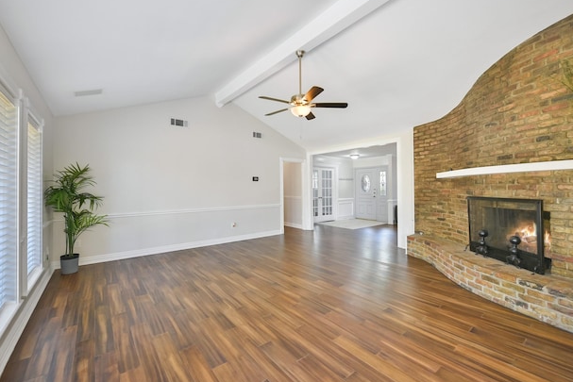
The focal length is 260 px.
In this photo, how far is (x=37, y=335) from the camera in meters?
2.36

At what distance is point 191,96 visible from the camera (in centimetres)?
533

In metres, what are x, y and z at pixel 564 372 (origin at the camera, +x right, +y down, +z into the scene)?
(1.91, 1.24, 1.80)

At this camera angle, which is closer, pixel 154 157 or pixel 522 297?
pixel 522 297

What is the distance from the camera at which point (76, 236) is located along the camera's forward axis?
4264mm

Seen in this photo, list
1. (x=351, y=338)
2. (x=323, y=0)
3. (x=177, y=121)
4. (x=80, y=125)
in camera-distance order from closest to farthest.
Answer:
(x=351, y=338)
(x=323, y=0)
(x=80, y=125)
(x=177, y=121)

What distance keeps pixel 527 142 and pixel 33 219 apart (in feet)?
19.4

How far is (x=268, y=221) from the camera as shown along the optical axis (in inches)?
270

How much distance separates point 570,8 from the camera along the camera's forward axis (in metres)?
2.40

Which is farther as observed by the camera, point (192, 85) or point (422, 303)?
point (192, 85)

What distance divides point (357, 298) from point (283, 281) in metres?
1.03

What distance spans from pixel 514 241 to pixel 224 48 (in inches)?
163

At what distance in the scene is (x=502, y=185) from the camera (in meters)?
3.14

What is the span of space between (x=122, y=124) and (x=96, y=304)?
3.26m

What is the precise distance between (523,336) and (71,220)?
5.76 m

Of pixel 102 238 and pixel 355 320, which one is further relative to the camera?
pixel 102 238

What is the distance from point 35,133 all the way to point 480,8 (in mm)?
5352

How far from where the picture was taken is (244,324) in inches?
97.5

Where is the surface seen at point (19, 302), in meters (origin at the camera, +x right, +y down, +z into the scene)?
(-2.46, 1.02, 2.40)

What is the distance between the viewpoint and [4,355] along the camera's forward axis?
1962 millimetres

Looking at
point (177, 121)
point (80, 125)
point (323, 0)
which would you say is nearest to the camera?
point (323, 0)

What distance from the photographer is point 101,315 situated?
8.85ft

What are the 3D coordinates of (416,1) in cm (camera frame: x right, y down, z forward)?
(134, -195, 263)
